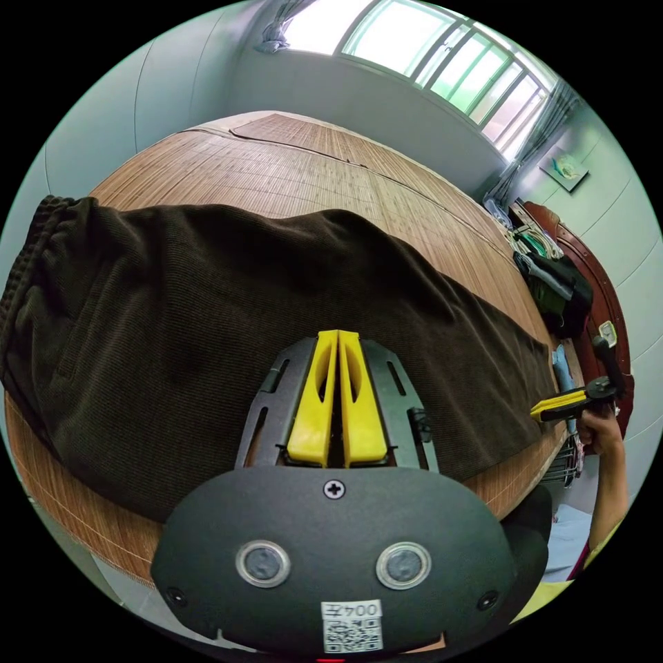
Checking: how far is the surface at <245, 353> from the surface at <441, 331>?

around 21.7 cm

Checking: how far is the surface at <468, 280> from the surface at <263, 258>?

around 40.2 cm

Checking: how far is the surface at <380, 282> from the surface at <477, 382>?

around 18.2 cm

Do you think the surface at <245, 353> or the surface at <263, 258> is closer to the camera?

the surface at <245, 353>

What's the camera depth reading for the surface at <477, 382>?

around 21.1 cm

what depth is the surface at <380, 282> at

around 20.2 cm

How far does the surface at <441, 331> lie from the point of view of this shot?

around 22.0 cm

